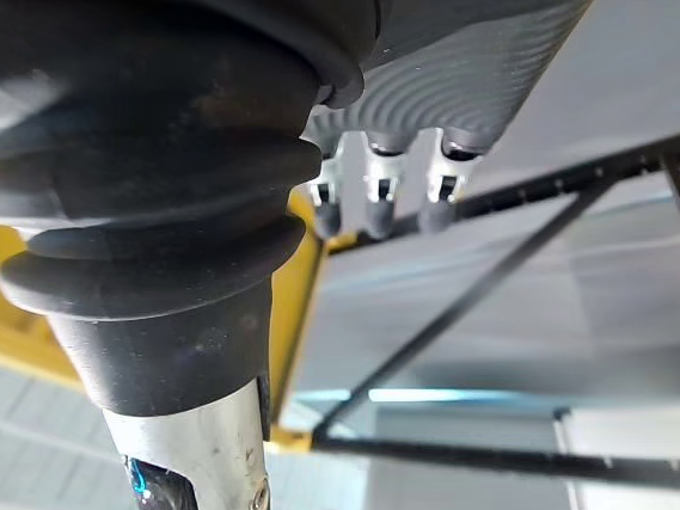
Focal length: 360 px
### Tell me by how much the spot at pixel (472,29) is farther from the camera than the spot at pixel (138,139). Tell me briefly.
About 2.9 centimeters further away.

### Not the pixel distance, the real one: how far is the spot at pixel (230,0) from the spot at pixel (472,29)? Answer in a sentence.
They're about 5.4 centimeters apart.

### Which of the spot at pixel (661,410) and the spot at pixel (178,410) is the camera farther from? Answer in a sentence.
I'd go with the spot at pixel (661,410).

